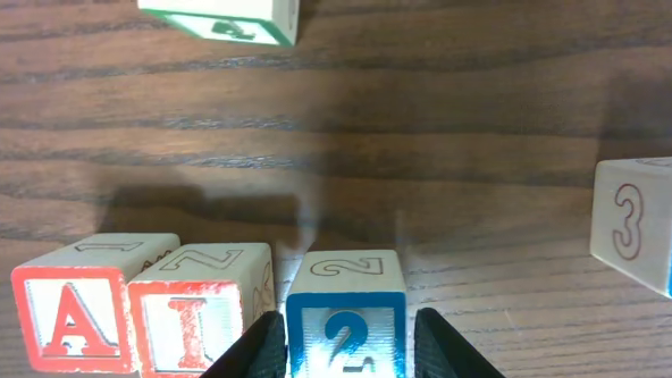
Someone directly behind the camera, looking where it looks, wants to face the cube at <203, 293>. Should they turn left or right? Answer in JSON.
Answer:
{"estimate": "left"}
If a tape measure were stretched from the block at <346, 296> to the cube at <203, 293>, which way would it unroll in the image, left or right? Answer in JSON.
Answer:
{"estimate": "left"}
